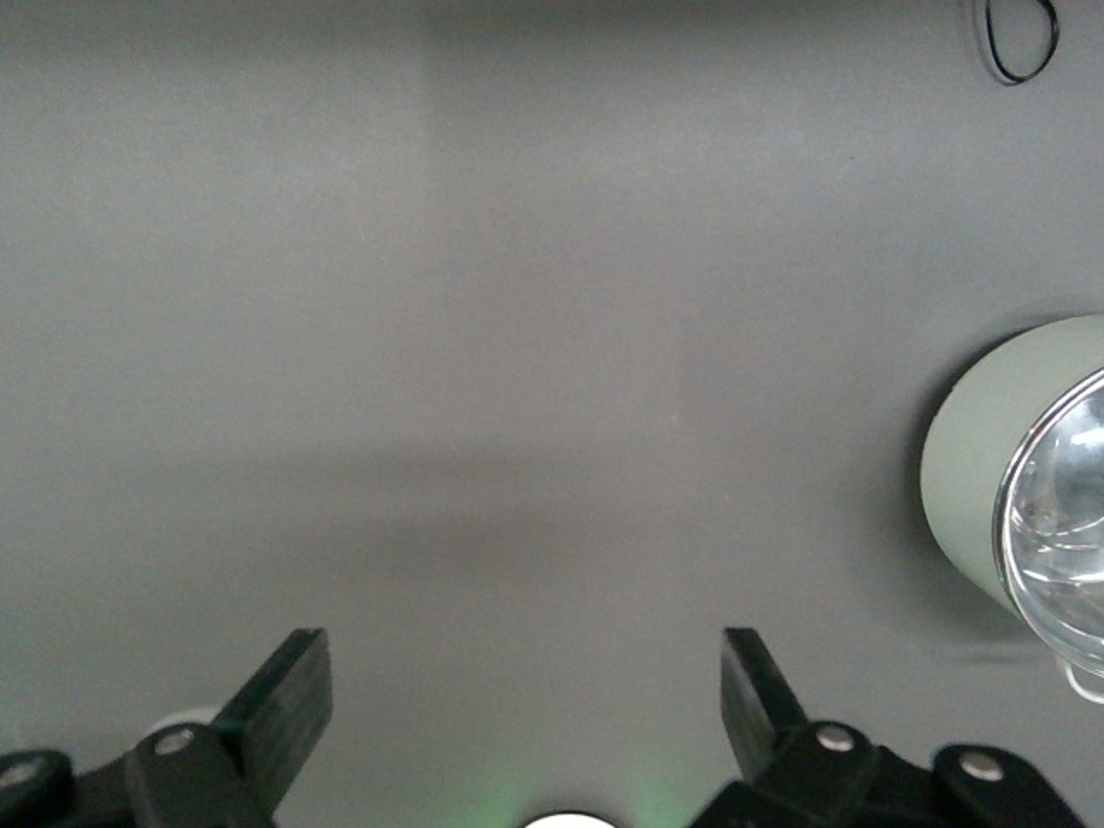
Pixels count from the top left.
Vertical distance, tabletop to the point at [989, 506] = 12.1 cm
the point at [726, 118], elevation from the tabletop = 0.0 cm
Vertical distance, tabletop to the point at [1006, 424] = 9.9 cm
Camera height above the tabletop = 57.0 cm
